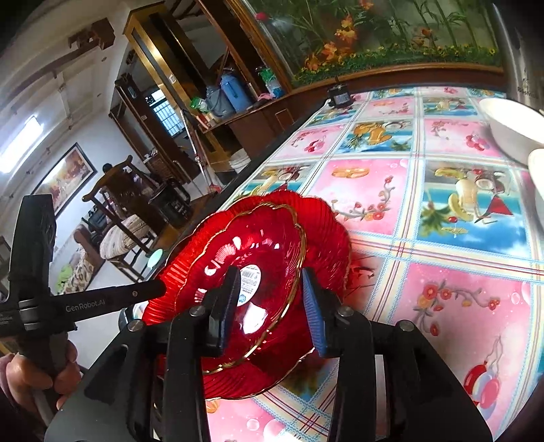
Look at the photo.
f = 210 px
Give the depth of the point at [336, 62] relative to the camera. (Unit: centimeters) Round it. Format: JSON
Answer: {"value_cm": 98}
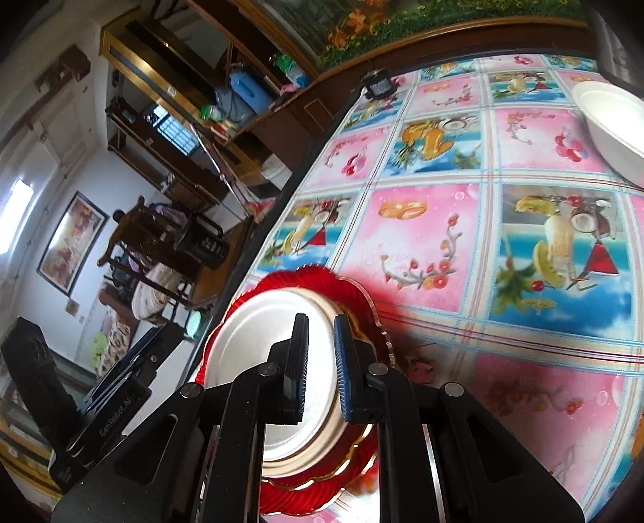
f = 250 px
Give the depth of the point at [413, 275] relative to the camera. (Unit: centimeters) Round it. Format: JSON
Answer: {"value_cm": 19}
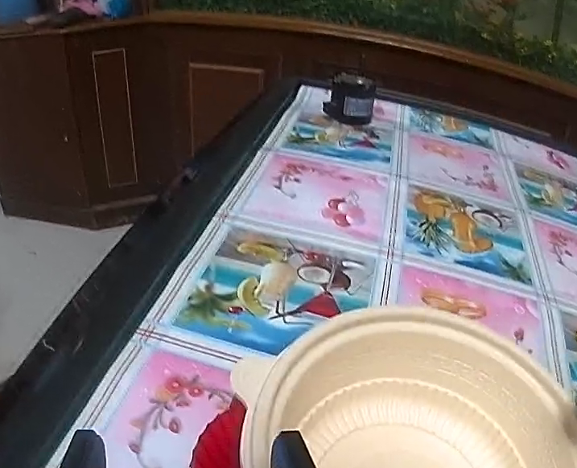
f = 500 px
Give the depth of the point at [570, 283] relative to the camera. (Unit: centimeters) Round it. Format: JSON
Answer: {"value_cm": 38}
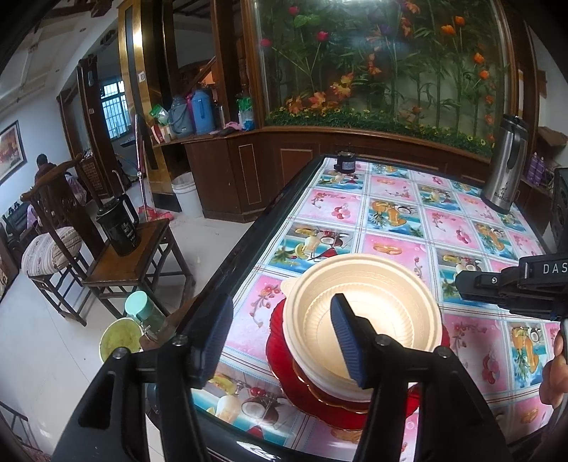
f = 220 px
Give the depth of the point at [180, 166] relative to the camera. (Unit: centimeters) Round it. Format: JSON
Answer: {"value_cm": 170}
